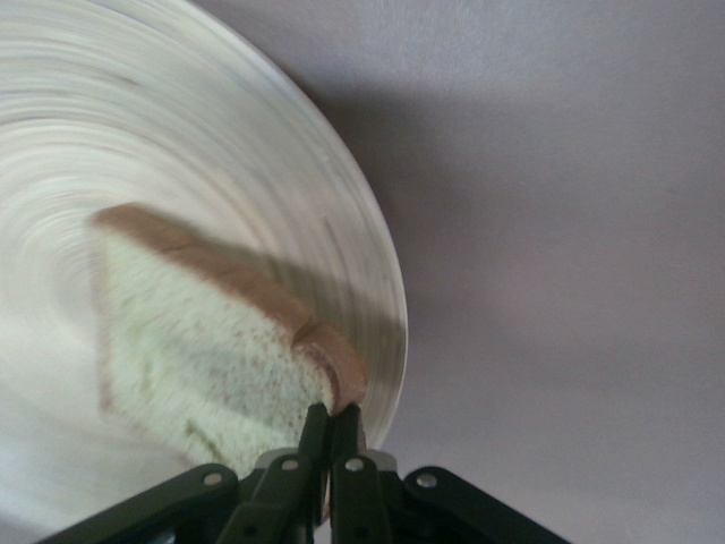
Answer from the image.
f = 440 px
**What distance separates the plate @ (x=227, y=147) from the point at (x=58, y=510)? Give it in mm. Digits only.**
258

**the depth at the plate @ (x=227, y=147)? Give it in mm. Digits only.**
182

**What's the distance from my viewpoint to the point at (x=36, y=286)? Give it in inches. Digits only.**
9.0

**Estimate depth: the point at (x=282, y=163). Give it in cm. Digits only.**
17.9

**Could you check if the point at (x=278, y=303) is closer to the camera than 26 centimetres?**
yep

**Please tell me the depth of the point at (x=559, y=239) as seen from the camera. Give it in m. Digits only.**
0.211

